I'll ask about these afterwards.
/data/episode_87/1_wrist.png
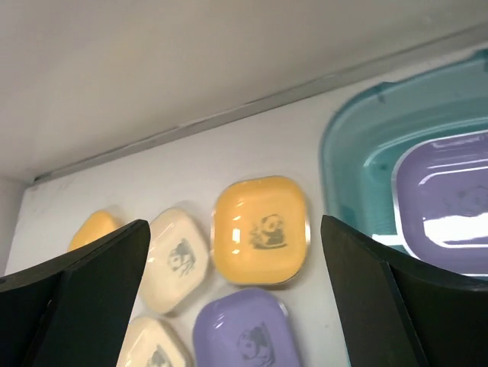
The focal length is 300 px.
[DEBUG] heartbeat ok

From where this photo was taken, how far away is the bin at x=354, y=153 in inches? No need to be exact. 15 in or so.
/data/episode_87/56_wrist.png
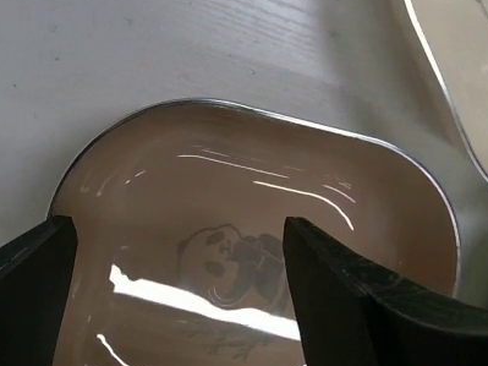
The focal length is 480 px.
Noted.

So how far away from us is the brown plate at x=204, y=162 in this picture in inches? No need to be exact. About 7 in from the camera.
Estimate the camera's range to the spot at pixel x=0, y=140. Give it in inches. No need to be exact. Roughly 6 in from the viewpoint.
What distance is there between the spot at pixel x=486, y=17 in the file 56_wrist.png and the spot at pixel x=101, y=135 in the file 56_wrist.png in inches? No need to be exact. Just about 6 in.
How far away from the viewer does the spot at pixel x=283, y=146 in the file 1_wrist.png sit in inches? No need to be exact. It's about 18 in away.
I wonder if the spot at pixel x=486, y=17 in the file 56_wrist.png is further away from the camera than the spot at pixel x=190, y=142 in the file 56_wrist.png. Yes
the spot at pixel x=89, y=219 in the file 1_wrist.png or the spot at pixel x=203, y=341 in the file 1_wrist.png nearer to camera That would be the spot at pixel x=203, y=341 in the file 1_wrist.png.
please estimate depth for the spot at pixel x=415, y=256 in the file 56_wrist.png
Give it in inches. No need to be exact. Approximately 8 in.
